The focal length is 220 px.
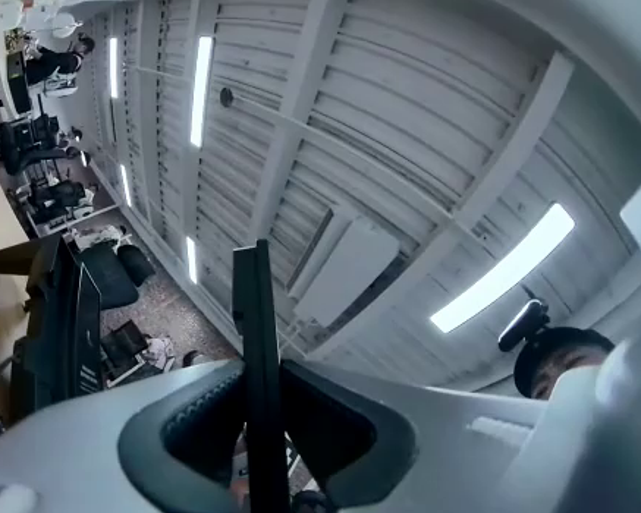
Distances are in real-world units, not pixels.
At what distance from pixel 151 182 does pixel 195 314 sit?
10.258ft

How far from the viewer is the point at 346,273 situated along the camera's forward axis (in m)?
2.280

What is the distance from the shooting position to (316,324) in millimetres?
3365

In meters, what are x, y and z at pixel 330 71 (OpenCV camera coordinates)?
(0.187, -1.684, 1.724)

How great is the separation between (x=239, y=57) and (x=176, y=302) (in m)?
4.605

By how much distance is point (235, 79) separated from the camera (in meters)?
2.123

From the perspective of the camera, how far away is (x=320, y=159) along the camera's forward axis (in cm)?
220.1

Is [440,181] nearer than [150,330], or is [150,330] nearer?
[440,181]

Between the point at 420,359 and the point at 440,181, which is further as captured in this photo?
the point at 420,359

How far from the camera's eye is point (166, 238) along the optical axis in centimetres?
454.2

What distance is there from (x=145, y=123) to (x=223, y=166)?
210.0 centimetres

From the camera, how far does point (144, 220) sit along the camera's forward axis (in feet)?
13.645

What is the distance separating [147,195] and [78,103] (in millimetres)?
3039

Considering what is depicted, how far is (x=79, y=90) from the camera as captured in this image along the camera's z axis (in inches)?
91.66

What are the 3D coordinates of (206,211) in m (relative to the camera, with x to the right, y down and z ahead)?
(-2.051, -0.836, 3.621)

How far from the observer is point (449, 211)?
185.2cm

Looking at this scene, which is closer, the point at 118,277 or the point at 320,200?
the point at 118,277
